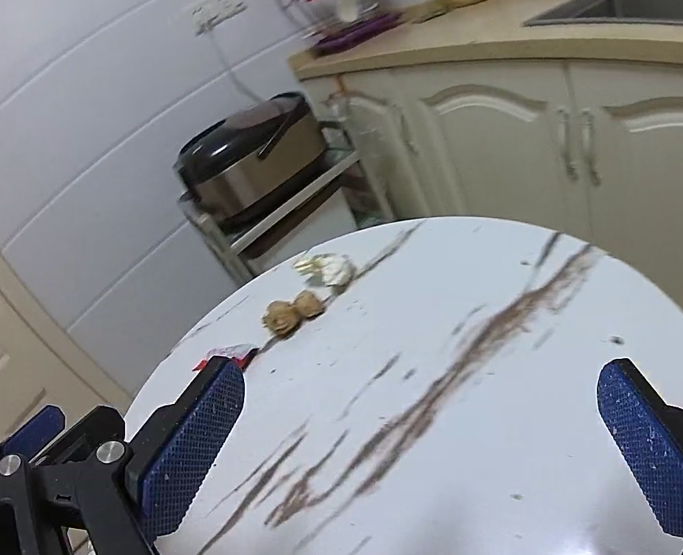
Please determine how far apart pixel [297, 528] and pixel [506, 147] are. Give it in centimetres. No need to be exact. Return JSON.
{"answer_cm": 74}

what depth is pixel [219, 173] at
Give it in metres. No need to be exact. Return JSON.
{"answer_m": 0.89}

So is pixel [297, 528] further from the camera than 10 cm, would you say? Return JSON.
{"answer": true}

